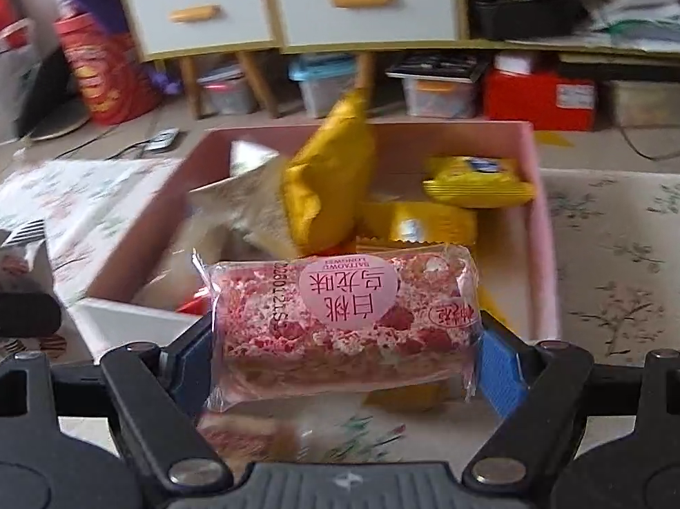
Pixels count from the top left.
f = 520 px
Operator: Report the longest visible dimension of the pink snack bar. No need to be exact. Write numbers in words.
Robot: Seven centimetres
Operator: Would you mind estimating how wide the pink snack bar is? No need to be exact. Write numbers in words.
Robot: Three centimetres
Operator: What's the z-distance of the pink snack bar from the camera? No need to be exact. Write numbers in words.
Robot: Twelve centimetres
